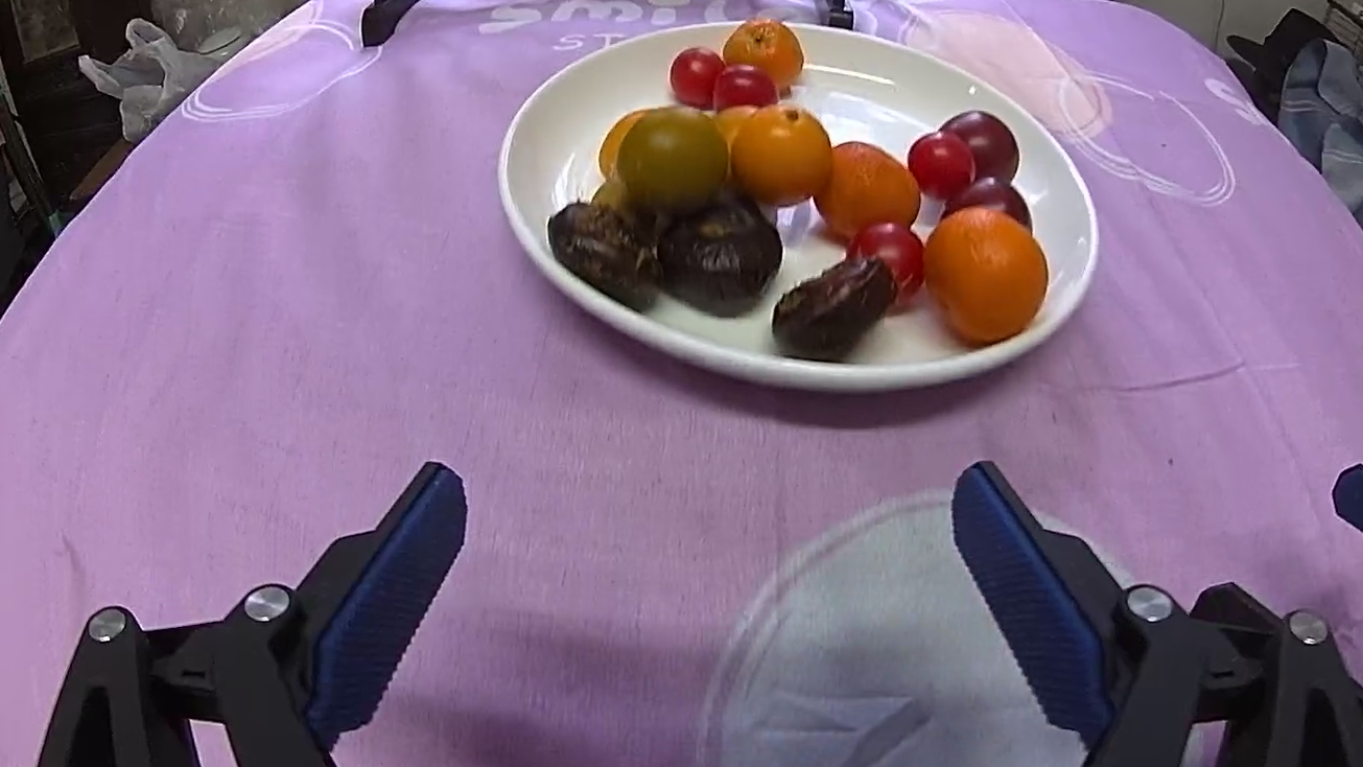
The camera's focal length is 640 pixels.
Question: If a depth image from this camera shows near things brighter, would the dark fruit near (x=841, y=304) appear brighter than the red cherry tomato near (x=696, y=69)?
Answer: yes

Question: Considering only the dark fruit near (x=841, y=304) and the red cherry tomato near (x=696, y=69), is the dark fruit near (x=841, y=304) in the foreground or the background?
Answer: the foreground

